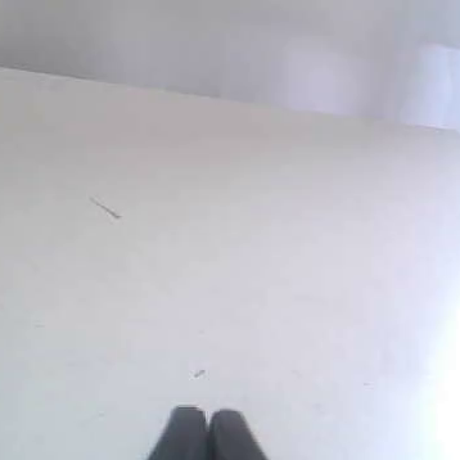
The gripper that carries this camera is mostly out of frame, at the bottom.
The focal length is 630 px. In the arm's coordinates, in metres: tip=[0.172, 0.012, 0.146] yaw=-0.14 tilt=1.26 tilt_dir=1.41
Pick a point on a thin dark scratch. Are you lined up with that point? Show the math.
Thin dark scratch: pixel (104, 208)
Going straight down, the gripper lands: below the picture
Gap right in the picture ≈ -0.062 m
Gap up in the picture ≈ 0.321 m
Picture right, in the arm's axes = (cos(yaw), sin(yaw)) = (cos(-0.14), sin(-0.14)) = (0.990, -0.140)
Picture up, in the arm's axes = (-sin(yaw), cos(yaw)) = (0.140, 0.990)
Move = gap right × picture right + gap up × picture up = -0.062 × (0.990, -0.140) + 0.321 × (0.140, 0.990) = (-0.016, 0.326) m
New position = tip + move = (0.172, 0.012) + (-0.016, 0.326) = (0.156, 0.338) m
Distance to move = √((-0.016)² + 0.326²) = 0.326 m
Lined up (within 0.02 m)? 0.326 ≥ 0.02, so no
